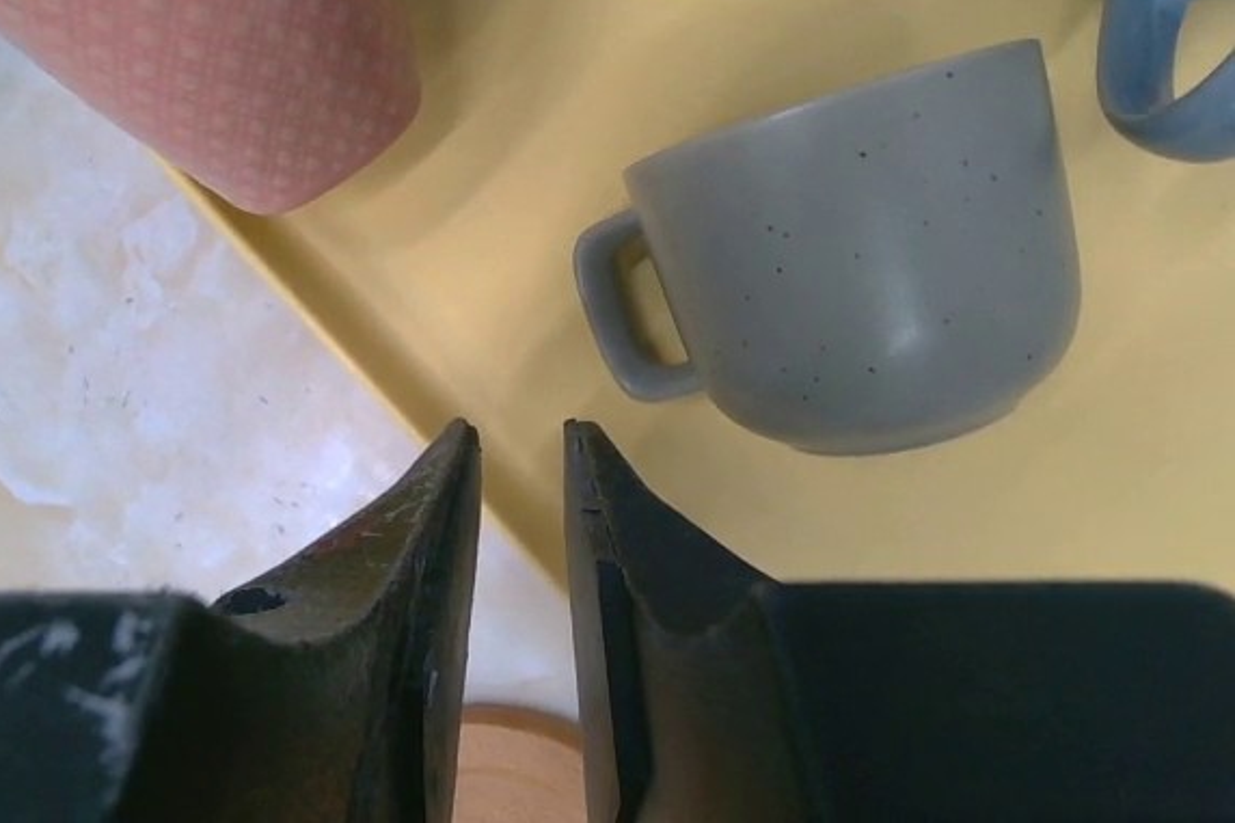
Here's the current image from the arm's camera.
The yellow tray seen at (609, 11) is fixed. To meet it, should the grey cup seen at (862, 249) go farther from the camera or closer to the camera? Reply with one of those two words.
Farther
Getting the yellow tray seen at (609, 11) to the blue handle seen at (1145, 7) means moving it which way on screen, right or left?
Right
If the robot picked up the grey cup and carried it over to the blue handle, would it move up or down in the image?
Up
Which horizontal direction in the frame leads the grey cup to the yellow tray seen at (609, 11)?
Left
Within the camera frame, is the grey cup situated up or down from the yellow tray seen at (609, 11)?
Down
